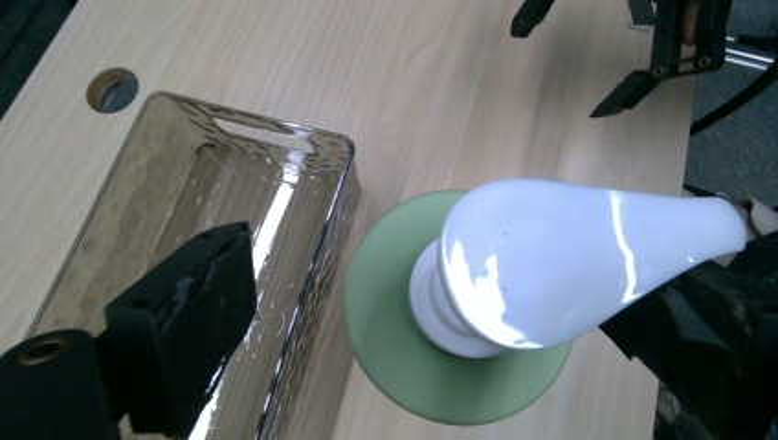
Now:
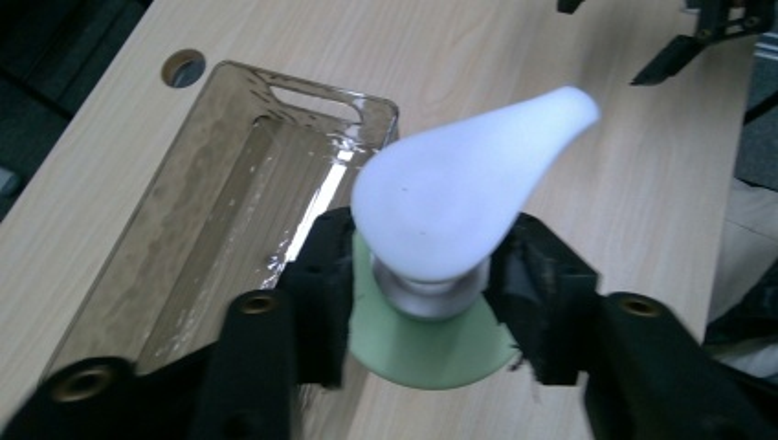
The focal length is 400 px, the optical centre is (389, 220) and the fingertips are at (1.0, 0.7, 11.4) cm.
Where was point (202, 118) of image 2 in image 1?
[136, 156]
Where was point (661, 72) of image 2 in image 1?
[618, 106]
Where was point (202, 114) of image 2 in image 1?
[135, 152]
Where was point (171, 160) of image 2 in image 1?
[103, 205]
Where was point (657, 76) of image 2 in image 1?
[615, 109]
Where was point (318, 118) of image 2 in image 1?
[267, 147]
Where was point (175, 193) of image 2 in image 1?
[110, 241]
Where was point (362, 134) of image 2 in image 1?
[316, 164]
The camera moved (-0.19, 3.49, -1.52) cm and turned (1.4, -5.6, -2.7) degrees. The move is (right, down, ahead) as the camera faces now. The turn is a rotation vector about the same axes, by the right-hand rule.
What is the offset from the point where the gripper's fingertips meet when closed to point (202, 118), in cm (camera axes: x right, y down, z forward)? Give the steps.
In image 1: (136, 156)
Lens distortion: small
Without the rotation = (136, 156) rotated by (-1.4, 5.6, 2.7) degrees = (191, 159)
Shift in y = 159 - 118 = 41 px
Pixels from centre = 159 - 220 = -61 px
Depth = (focal length * move down - pixels from centre * move ahead) / shift = (400 * 3.49 - (-61) * (-1.52)) / 41 = (1396 - 92.72) / 41 = 1303.28 / 41 = 31.8 cm
Right of the camera = (x - centre x) * depth / focal length = (202 - 389) * 31.8 / 400 = -14.9 cm
Down from the camera = (y - centre y) * depth / focal length = (118 - 220) * 31.8 / 400 = -8.1 cm
Offset = (right, down, depth) - fingertips = (-14.9, -8.1, 31.8) - (1.0, 0.7, 11.4) = (-15.9, -8.8, 20.4) cm
Between the fingers? no
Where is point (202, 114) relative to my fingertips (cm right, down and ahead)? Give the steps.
In image 1: (135, 152)
Lens distortion: small
Without the rotation = (135, 152) rotated by (-1.4, 5.6, 2.7) degrees = (191, 155)
Shift in y = 155 - 114 = 41 px
Pixels from centre = 155 - 220 = -65 px
Depth = (focal length * move down - pixels from centre * move ahead) / shift = (400 * 3.49 - (-65) * (-1.52)) / 41 = (1396 - 98.8) / 41 = 1297.2 / 41 = 31.6 cm
Right of the camera = (x - centre x) * depth / focal length = (202 - 389) * 31.6 / 400 = -14.8 cm
Down from the camera = (y - centre y) * depth / focal length = (114 - 220) * 31.6 / 400 = -8.4 cm
Offset = (right, down, depth) - fingertips = (-14.8, -8.4, 31.6) - (1.0, 0.7, 11.4) = (-15.8, -9.1, 20.2) cm
Between the fingers? no
